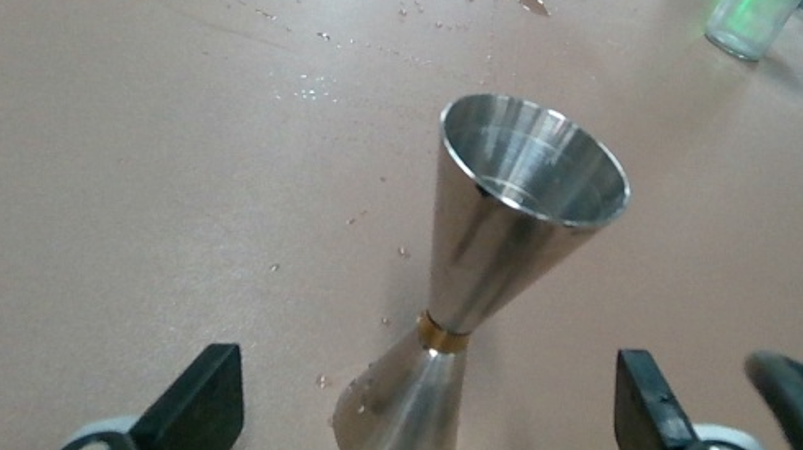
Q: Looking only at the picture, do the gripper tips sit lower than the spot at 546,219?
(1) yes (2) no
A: 1
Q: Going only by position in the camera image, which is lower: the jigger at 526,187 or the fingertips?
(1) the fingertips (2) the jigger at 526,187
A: 1
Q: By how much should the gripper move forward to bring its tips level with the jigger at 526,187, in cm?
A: 1.1 cm
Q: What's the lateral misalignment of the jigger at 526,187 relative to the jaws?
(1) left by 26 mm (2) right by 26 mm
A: 2
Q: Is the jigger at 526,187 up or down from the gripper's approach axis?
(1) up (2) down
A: 1
